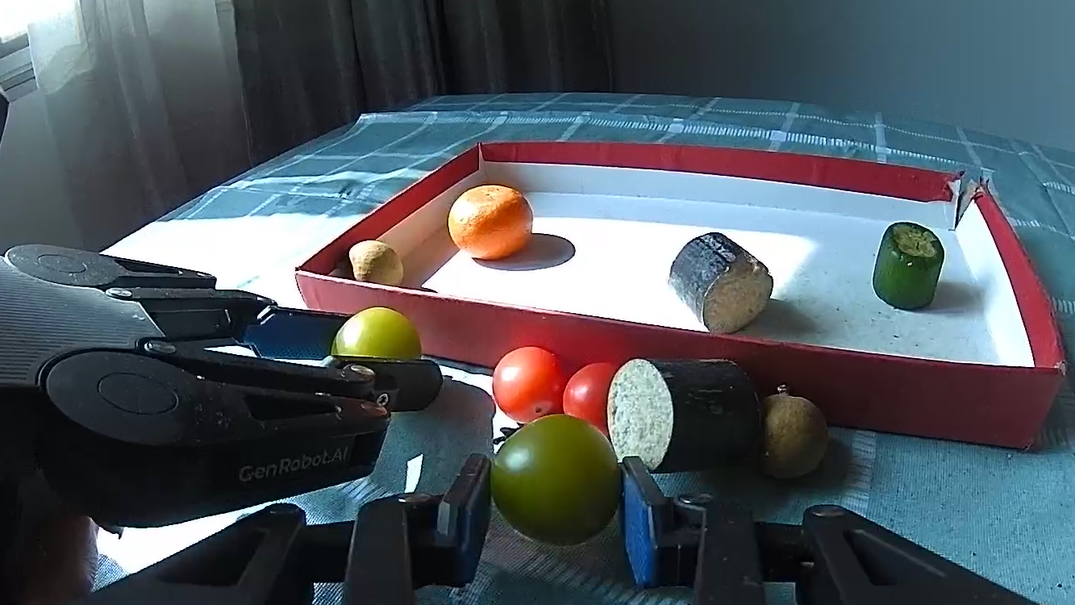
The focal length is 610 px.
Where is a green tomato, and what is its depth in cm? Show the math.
Position in the image: (557, 480)
Edges: (512, 434), (604, 526)
Apparent size = sqrt((604 - 512)^2 + (526 - 434)^2) = 130 px
Real size ≈ 2.9 cm
Depth = focal length * real size / apparent size = 610 * 2.9 / 130 = 13.6 cm
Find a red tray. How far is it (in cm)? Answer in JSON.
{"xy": [973, 367], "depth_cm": 15.5}
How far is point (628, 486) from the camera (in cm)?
11.9
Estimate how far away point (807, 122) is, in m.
0.514
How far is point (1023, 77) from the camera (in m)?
0.736
